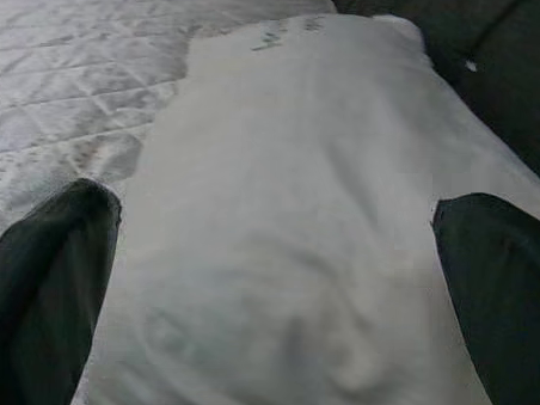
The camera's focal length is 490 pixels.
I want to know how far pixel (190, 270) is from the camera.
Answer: around 0.300 metres
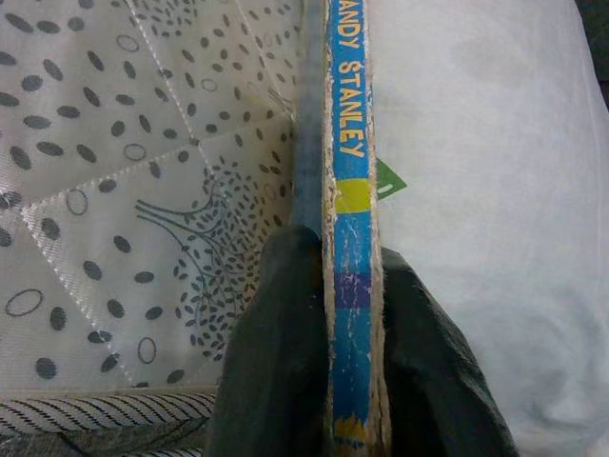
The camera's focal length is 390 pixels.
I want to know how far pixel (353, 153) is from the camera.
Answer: around 0.074 metres
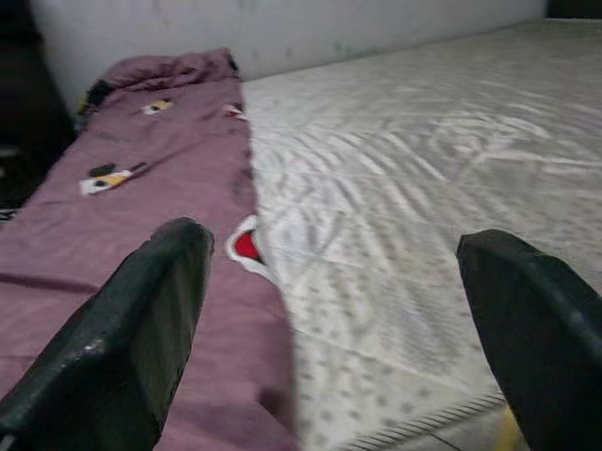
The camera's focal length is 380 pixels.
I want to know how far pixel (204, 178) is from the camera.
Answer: around 0.624 metres
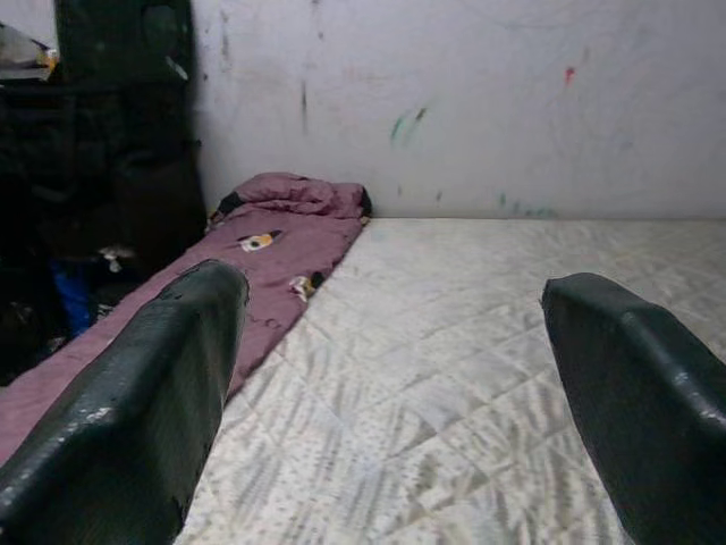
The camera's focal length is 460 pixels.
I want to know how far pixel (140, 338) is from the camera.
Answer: around 0.067 metres
